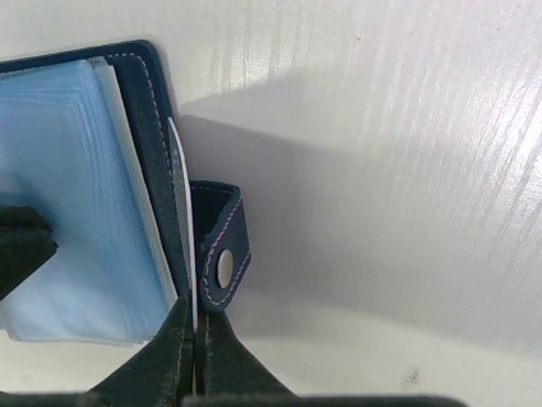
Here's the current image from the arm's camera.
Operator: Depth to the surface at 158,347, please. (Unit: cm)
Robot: 9.9 cm
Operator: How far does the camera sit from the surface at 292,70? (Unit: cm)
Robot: 13.1 cm
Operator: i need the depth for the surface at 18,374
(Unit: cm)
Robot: 21.9 cm
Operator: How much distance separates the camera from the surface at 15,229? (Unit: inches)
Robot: 6.3 in
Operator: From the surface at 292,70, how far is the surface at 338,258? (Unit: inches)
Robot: 2.2 in
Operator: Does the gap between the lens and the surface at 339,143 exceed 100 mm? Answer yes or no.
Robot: yes
